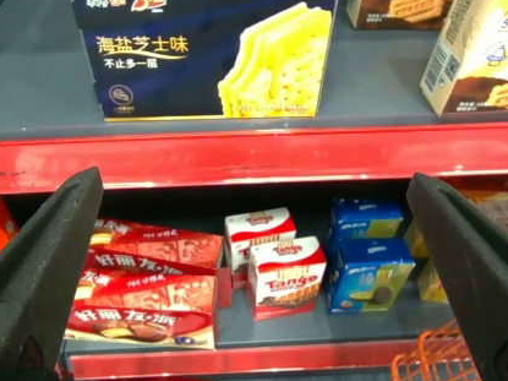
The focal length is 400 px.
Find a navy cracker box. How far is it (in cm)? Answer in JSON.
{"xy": [208, 42], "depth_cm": 26.8}
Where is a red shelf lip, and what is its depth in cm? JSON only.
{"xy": [273, 156], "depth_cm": 32.8}
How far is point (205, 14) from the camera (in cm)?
25.3
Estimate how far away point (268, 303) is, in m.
0.565
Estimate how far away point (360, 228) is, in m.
0.542
